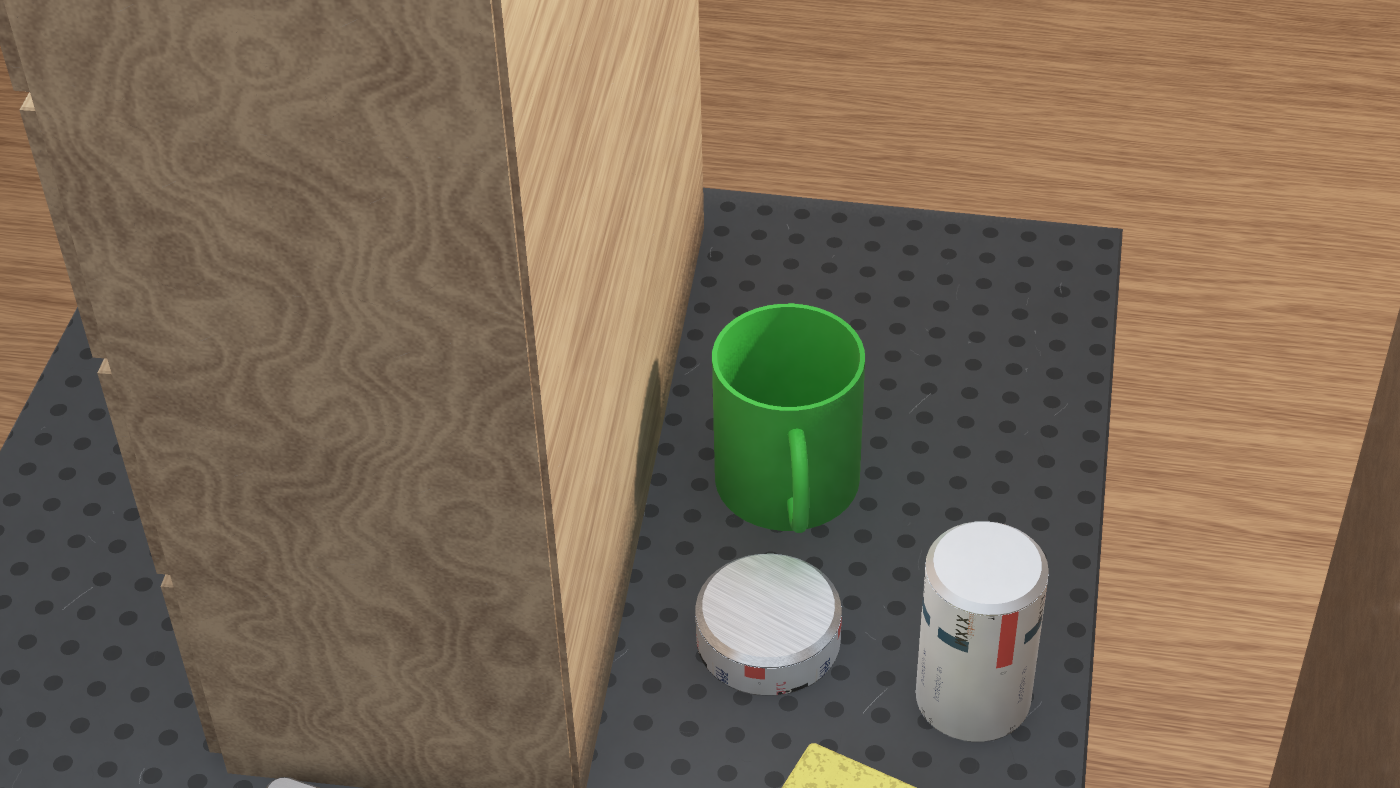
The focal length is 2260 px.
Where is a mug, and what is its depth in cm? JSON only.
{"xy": [788, 445], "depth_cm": 134.3}
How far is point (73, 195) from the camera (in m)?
0.97
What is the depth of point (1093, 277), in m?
1.55
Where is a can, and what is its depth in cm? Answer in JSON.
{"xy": [768, 624], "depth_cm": 130.2}
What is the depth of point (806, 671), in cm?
129.7
